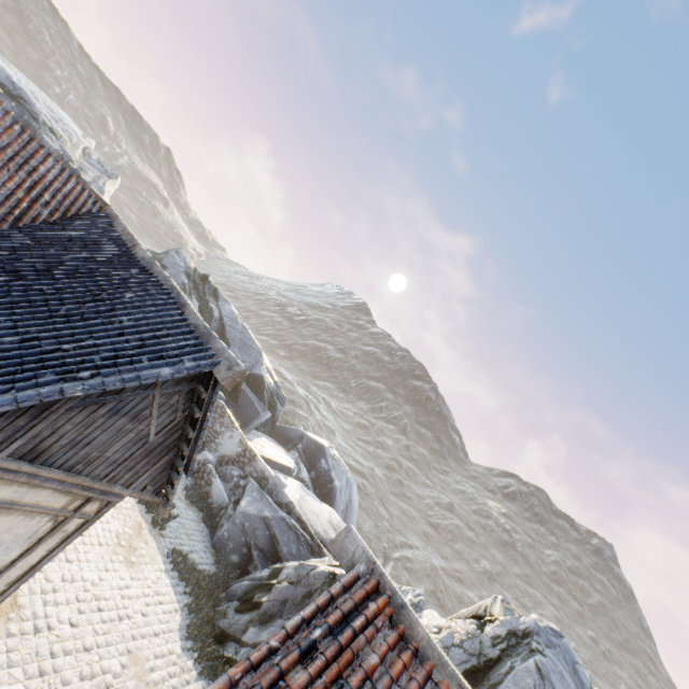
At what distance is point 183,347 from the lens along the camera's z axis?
5.44 m

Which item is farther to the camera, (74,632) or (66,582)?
(66,582)

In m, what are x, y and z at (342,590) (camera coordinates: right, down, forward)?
(-0.02, 2.71, 3.80)

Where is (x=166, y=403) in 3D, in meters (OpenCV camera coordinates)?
(-2.96, 0.97, 5.72)

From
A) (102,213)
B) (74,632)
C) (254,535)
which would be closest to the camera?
(74,632)

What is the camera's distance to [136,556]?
998 cm

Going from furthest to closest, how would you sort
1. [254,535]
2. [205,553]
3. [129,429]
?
1. [254,535]
2. [205,553]
3. [129,429]

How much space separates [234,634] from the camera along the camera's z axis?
9.97 m

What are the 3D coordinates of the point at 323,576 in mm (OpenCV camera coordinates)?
(-677, 7476, 11102)

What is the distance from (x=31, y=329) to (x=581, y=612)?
96.5 metres

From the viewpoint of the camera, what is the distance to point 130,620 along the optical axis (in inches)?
326

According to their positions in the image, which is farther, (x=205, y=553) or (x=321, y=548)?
(x=321, y=548)

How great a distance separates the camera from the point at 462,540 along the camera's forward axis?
57.3 metres

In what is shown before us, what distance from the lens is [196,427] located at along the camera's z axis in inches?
239

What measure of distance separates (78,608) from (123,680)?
174 cm

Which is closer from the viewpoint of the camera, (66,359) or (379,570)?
(379,570)

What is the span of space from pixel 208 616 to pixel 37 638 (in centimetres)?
511

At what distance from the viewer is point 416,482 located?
224ft

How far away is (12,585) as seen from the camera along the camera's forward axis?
18.8 ft

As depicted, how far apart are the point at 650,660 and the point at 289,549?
342ft

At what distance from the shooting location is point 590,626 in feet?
213

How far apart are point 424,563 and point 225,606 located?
38758 millimetres

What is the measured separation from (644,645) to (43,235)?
392 feet
